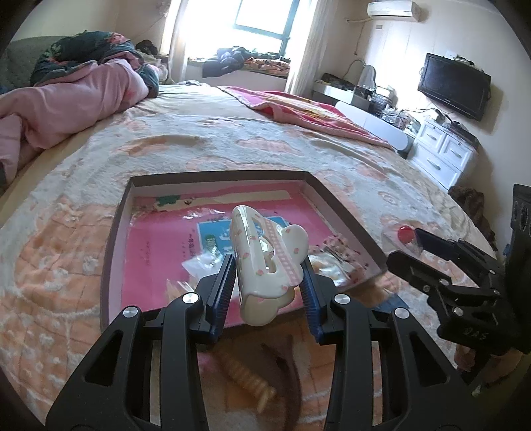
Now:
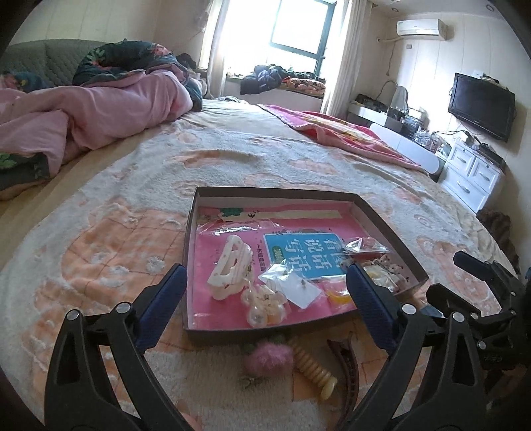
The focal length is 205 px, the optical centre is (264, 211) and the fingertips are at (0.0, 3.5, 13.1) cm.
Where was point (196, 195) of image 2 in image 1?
[129, 185]
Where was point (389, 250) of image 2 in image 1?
[345, 233]
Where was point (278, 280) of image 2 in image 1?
[202, 271]
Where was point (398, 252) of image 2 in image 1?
[356, 235]
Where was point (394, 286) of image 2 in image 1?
[345, 277]
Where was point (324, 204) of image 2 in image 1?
[270, 184]
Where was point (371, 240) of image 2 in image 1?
[324, 223]
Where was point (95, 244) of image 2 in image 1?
[42, 248]
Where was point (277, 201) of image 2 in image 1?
[218, 185]
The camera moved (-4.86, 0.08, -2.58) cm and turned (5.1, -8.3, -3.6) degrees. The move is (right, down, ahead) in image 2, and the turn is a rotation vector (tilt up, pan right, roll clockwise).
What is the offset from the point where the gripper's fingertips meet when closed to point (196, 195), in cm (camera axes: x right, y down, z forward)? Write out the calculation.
In image 1: (129, 185)
Lens distortion: too large to triangulate
Estimated depth ~ 29.2 cm
Right of the camera ~ -10.2 cm
Down from the camera ~ -2.4 cm
From the fingertips = (right, down, depth) - fingertips = (-10.2, -2.4, 29.2) - (0.0, 3.5, 13.1) = (-10.2, -5.9, 16.1) cm
Between the fingers? no
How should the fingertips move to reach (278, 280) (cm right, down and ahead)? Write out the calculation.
In image 1: (202, 271)
Lens distortion: too large to triangulate
Estimated depth ~ 20.8 cm
Right of the camera ~ 1.5 cm
Down from the camera ~ 7.3 cm
From the fingertips = (right, down, depth) - fingertips = (1.5, 7.3, 20.8) - (0.0, 3.5, 13.1) = (1.5, 3.8, 7.7) cm
Between the fingers? no
